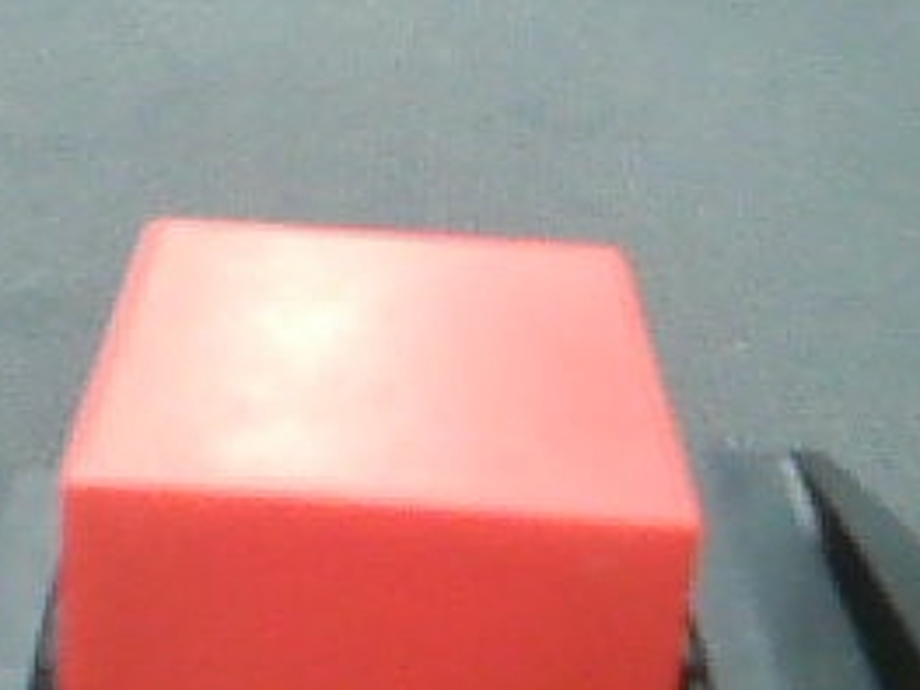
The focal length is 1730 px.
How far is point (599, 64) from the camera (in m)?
0.765
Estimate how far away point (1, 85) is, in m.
0.753
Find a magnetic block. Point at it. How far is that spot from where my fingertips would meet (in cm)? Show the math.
Where the fingertips would meet: at (340, 534), depth ≈ 12.0 cm
Magnetic block: at (383, 502), depth ≈ 9.6 cm
Forward = object depth - fingertip depth = 9.6 - 12.0 = -2.4 cm
Right of the fingertips ≈ 0.2 cm
Down from the fingertips ≈ -0.8 cm
Total distance = √(forward² + right² + down²) = √((-2.4)² + 0.2² + (-0.8)²) = 2.5 cm
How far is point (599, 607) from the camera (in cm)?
10.0
